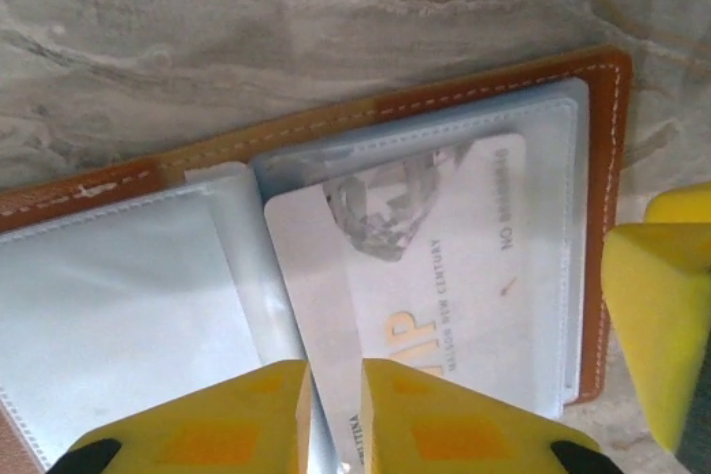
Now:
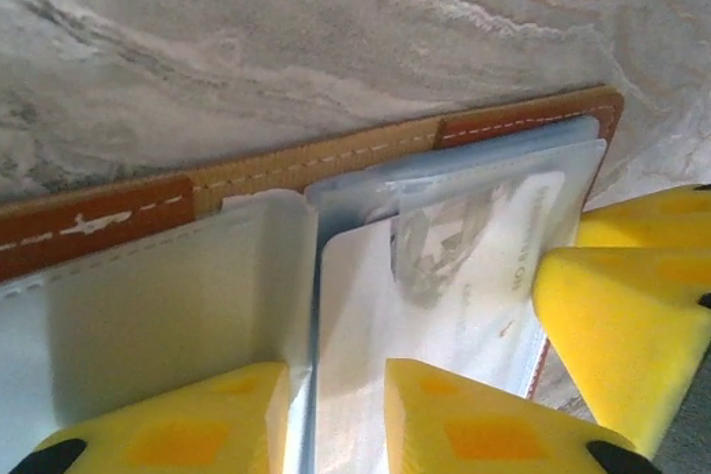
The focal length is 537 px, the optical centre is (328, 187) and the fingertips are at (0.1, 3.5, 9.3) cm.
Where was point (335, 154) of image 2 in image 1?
[274, 133]
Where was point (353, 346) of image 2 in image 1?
[319, 288]
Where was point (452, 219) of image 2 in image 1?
[392, 183]
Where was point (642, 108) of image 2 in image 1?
[672, 64]
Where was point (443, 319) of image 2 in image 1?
[414, 271]
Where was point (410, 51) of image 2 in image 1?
[322, 40]
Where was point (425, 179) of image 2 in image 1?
[346, 148]
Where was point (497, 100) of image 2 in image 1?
[441, 73]
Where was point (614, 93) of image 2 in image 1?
[613, 52]
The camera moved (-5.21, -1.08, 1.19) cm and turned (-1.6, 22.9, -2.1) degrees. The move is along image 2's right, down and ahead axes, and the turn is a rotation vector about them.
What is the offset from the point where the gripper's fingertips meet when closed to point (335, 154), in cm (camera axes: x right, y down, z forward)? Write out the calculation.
Match in image 1: (274, 133)
Lens distortion: small
Corrected for the turn = (274, 133) rotated by (1.6, -22.9, 2.1) degrees = (37, 103)
Parallax in x = 37 - 335 = -298 px
Pixels from centre = 37 - 328 = -291 px
Depth = (focal length * move right - pixels from centre * move ahead) / parallax = (537 * (-5.21) - (-291) * 1.19) / (-298) = (-2797.77 - (-346.29)) / (-298) = -2451.48 / (-298) = 8.2 cm
Right of the camera = (x - centre x) * depth / focal length = (335 - 328) * 8.2 / 537 = 0.1 cm
Down from the camera = (y - centre y) * depth / focal length = (154 - 187) * 8.2 / 537 = -0.5 cm
Offset = (right, down, depth) - fingertips = (0.1, -0.5, 8.2) - (0.1, 3.5, 9.3) = (0.0, -4.0, -1.1) cm
Is that point where the fingertips would close? no
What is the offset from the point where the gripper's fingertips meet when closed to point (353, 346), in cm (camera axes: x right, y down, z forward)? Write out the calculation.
Match in image 1: (319, 288)
Lens distortion: small
Corrected for the turn = (319, 288) rotated by (1.6, -22.9, 2.1) degrees = (87, 276)
Parallax in x = 87 - 353 = -266 px
Pixels from centre = 87 - 328 = -241 px
Depth = (focal length * move right - pixels from centre * move ahead) / parallax = (537 * (-5.21) - (-241) * 1.19) / (-266) = (-2797.77 - (-286.79)) / (-266) = -2510.98 / (-266) = 9.4 cm
Right of the camera = (x - centre x) * depth / focal length = (353 - 328) * 9.4 / 537 = 0.4 cm
Down from the camera = (y - centre y) * depth / focal length = (346 - 187) * 9.4 / 537 = 2.8 cm
Offset = (right, down, depth) - fingertips = (0.4, 2.8, 9.4) - (0.1, 3.5, 9.3) = (0.3, -0.7, 0.1) cm
Is that point where the fingertips would close? yes
